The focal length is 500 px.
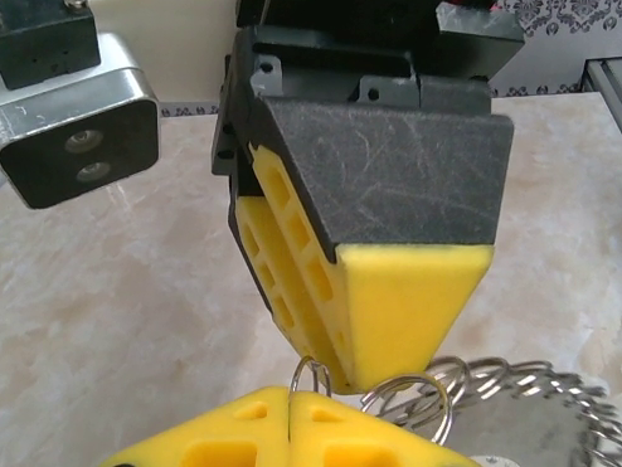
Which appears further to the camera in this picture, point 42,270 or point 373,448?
point 42,270

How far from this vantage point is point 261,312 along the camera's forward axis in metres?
0.391

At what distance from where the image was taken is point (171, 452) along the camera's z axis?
0.066 metres

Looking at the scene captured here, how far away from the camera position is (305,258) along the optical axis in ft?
0.366

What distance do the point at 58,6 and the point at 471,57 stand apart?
9.6 centimetres

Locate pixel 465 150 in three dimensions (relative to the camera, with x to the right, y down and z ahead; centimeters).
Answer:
(3.4, -1.8, 11.2)

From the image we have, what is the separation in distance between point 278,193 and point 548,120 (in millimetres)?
501

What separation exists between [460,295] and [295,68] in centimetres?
6.4

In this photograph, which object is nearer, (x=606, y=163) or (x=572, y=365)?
(x=572, y=365)

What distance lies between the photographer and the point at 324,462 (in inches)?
2.67

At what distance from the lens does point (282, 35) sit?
0.114 metres

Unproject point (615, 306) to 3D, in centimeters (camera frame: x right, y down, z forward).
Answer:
(20.9, 5.0, 34.9)

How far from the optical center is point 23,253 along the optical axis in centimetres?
49.7

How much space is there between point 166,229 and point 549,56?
1.633ft

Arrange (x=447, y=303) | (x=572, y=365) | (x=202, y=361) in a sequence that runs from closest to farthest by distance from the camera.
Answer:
(x=447, y=303)
(x=572, y=365)
(x=202, y=361)

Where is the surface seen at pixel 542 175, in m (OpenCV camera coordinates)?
(0.212, -0.053, 0.464)

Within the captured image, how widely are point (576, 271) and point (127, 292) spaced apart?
0.364m

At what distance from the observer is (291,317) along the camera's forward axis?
0.144 m

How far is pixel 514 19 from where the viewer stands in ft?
0.396

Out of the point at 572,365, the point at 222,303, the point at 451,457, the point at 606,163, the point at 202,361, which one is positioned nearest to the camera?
the point at 451,457

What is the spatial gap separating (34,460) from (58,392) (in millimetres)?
52

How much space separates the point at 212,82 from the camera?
14.4cm

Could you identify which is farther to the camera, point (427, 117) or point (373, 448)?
point (427, 117)
